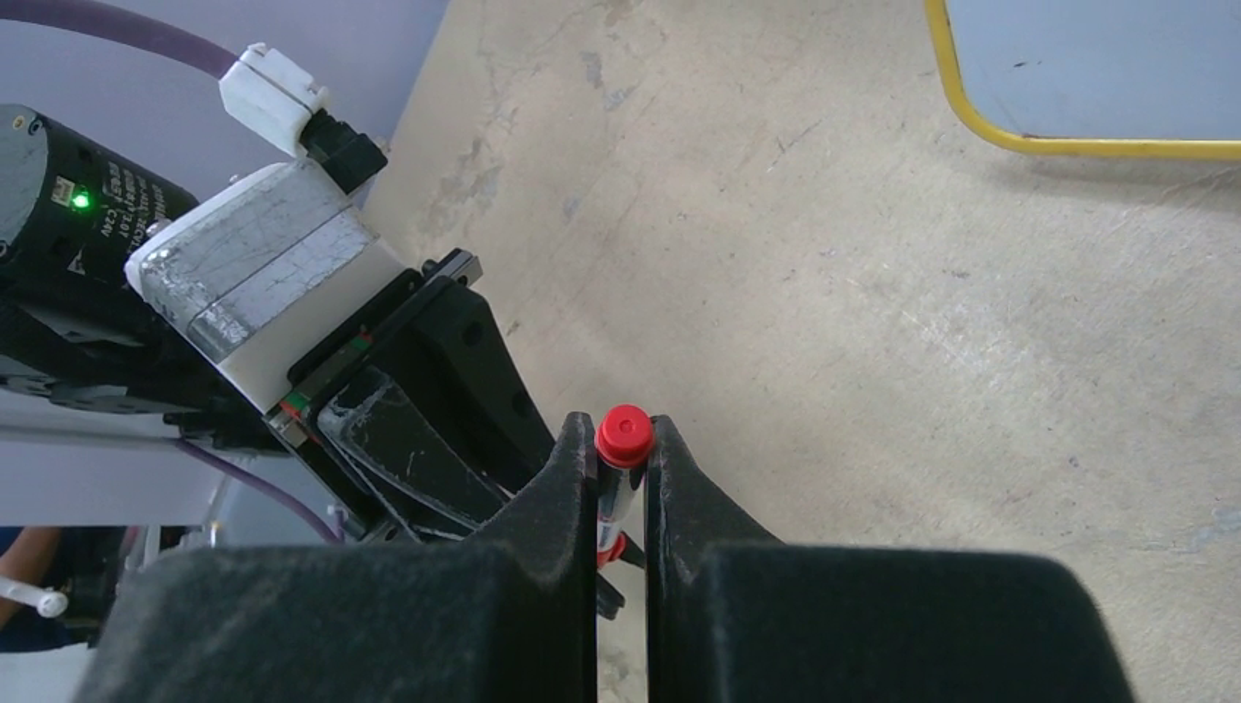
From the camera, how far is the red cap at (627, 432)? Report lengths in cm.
11.4
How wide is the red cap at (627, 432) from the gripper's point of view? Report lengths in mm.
10
